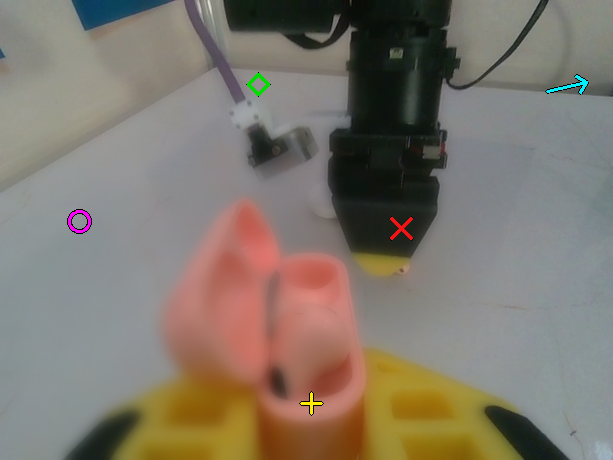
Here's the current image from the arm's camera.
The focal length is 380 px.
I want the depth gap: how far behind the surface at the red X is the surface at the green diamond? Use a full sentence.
Measured from the camera, the surface at the green diamond sits behind the surface at the red X by 18.1 inches.
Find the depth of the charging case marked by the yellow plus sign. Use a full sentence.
The camera sees the charging case marked by the yellow plus sign at a depth of 2.6 inches.
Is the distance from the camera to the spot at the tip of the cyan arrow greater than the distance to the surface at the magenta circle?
Yep
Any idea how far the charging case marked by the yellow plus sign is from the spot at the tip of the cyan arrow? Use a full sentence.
The distance of the charging case marked by the yellow plus sign from the spot at the tip of the cyan arrow is about 28.2 inches.
